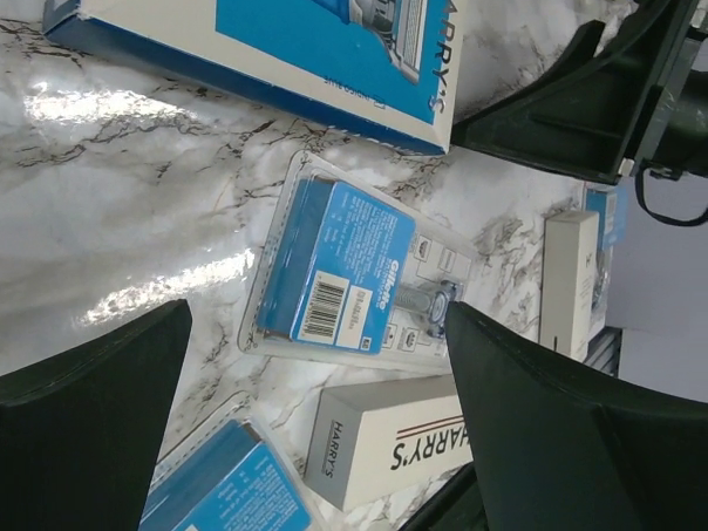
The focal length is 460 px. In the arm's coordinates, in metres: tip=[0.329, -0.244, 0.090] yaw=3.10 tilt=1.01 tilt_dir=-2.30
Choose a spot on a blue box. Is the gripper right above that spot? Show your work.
Blue box: at (352, 49)
Spot straight below the gripper: (202, 279)
Gap right in the picture: about 0.055 m
Gap up in the picture: about 0.097 m
Picture right, in the arm's axes = (cos(yaw), sin(yaw)) = (cos(3.10), sin(3.10)) = (-0.999, 0.042)
Picture up, in the arm's axes = (-sin(yaw), cos(yaw)) = (-0.042, -0.999)
Move = gap right * picture right + gap up * picture up = 0.055 * (-0.999, 0.042) + 0.097 * (-0.042, -0.999) = (-0.059, -0.095) m
New position = tip + move = (0.329, -0.244) + (-0.059, -0.095) = (0.270, -0.339) m
Distance to move = sqrt((-0.059)^2 + (-0.095)^2) = 0.112 m
Lined up (within 0.02 m)? 0.112 >= 0.02, so no
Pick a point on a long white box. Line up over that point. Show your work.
Long white box: at (383, 436)
Spot straight below the gripper: (202, 279)
Gap right in the picture: about 0.090 m
Gap up in the picture: about -0.100 m
Picture right, in the arm's axes = (cos(yaw), sin(yaw)) = (cos(3.10), sin(3.10)) = (-0.999, 0.042)
Picture up, in the arm's axes = (-sin(yaw), cos(yaw)) = (-0.042, -0.999)
Move = gap right * picture right + gap up * picture up = 0.090 * (-0.999, 0.042) + (-0.100) * (-0.042, -0.999) = (-0.086, 0.104) m
New position = tip + move = (0.329, -0.244) + (-0.086, 0.104) = (0.243, -0.140) m
Distance to move = sqrt((-0.086)^2 + 0.104^2) = 0.135 m
Lined up before moving (within 0.02 m)? 0.135 >= 0.02, so no
